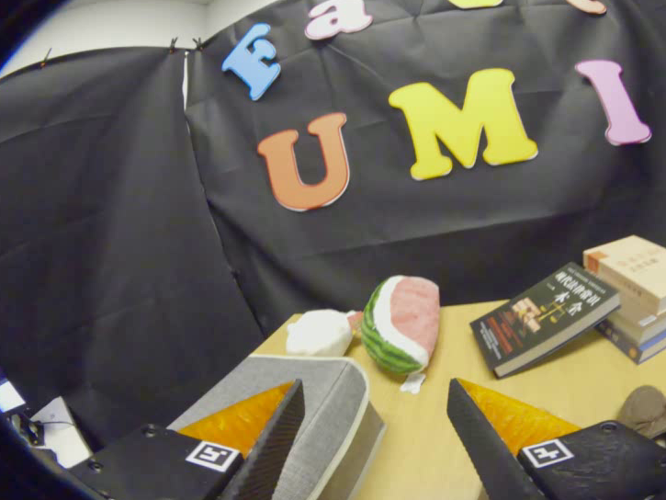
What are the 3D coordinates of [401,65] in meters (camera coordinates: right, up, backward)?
(0.169, 0.612, -0.677)

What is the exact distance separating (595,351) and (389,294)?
437 mm

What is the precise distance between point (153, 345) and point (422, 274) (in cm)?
94.7

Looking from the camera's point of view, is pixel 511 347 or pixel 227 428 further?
pixel 511 347

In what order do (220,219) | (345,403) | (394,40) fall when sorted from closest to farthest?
(345,403) → (394,40) → (220,219)

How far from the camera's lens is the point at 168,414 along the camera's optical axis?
2.577 ft

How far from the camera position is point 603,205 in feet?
1.749

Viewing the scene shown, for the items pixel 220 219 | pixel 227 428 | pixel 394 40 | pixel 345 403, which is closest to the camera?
pixel 227 428

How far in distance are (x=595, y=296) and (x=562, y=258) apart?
34.9 cm

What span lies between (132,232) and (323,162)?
718mm

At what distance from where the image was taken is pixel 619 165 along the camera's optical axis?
1.552ft

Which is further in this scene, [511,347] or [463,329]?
[463,329]

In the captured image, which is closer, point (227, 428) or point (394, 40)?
point (227, 428)

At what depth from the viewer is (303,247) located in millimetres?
985

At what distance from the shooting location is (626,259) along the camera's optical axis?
0.355m

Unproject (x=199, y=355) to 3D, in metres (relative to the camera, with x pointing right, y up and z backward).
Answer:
(-0.515, -0.439, -0.959)

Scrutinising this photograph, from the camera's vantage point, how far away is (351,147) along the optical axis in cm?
82.6

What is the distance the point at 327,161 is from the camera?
0.871 meters

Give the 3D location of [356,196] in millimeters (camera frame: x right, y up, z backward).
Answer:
(67, 181, -859)

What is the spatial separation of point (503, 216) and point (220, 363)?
1.125m

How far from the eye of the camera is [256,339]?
115.3cm

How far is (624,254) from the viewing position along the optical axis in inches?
14.76

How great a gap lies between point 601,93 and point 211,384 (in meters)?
1.699
